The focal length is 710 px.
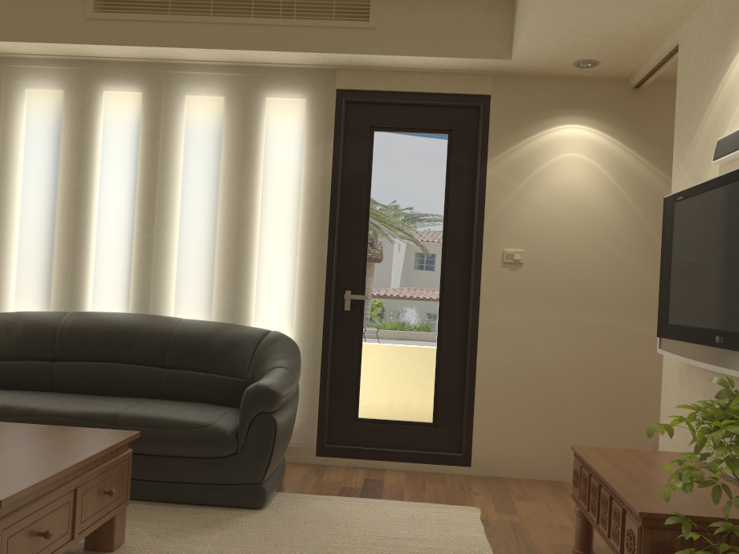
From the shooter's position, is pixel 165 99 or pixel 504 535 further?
pixel 165 99

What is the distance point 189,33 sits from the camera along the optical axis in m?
4.47

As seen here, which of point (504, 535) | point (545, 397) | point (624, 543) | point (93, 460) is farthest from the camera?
point (545, 397)

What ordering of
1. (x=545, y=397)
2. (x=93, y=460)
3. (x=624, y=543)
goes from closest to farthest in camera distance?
(x=624, y=543)
(x=93, y=460)
(x=545, y=397)

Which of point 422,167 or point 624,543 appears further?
point 422,167

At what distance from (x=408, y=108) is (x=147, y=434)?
102 inches

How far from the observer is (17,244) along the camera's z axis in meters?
4.80

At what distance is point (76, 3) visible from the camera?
452cm

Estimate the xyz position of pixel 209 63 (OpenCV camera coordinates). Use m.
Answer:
(-1.06, -1.41, 4.72)

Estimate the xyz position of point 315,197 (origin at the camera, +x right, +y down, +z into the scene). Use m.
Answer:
(-0.35, -0.52, 4.67)

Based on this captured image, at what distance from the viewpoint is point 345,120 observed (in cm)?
471

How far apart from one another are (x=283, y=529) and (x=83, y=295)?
2.31 metres

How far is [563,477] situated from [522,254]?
1.45 meters

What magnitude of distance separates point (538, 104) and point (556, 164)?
0.40 m

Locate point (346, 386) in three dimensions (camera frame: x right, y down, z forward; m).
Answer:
(-0.15, 0.72, 4.67)

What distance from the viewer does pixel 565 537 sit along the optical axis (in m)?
3.46

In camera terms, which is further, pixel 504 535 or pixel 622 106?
pixel 622 106

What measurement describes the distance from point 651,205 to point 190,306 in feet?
10.0

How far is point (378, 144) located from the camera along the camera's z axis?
473 centimetres

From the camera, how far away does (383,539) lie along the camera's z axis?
329 centimetres

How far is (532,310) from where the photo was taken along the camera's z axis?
458 cm

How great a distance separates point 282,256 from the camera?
4678 mm

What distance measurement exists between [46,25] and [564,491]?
4332 millimetres
